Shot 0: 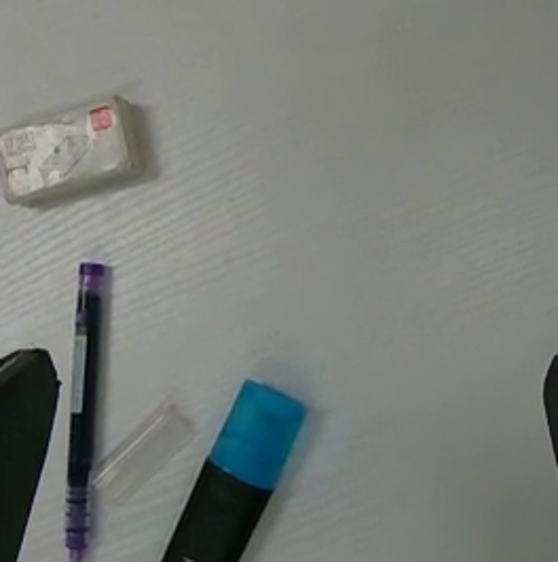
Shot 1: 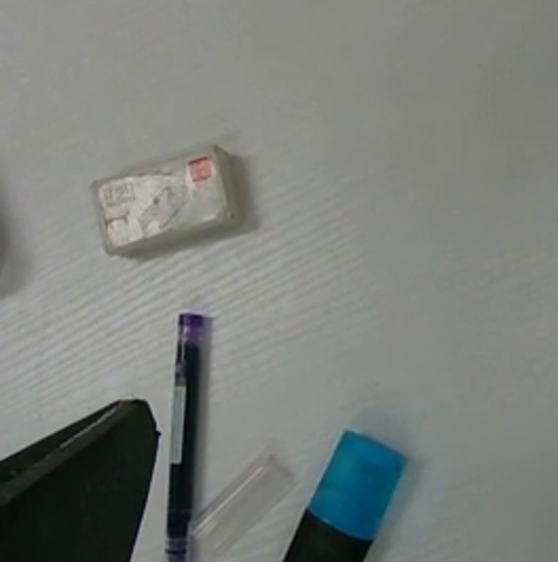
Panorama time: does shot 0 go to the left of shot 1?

No.

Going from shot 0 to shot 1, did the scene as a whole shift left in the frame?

No.

